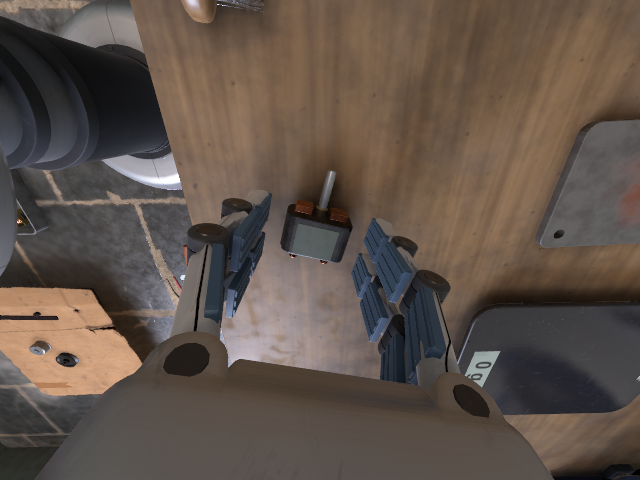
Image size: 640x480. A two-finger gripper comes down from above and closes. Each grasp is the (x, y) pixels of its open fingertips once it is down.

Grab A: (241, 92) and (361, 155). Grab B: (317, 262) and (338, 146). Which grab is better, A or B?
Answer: B

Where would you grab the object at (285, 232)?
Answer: [[274, 196], [366, 221]]

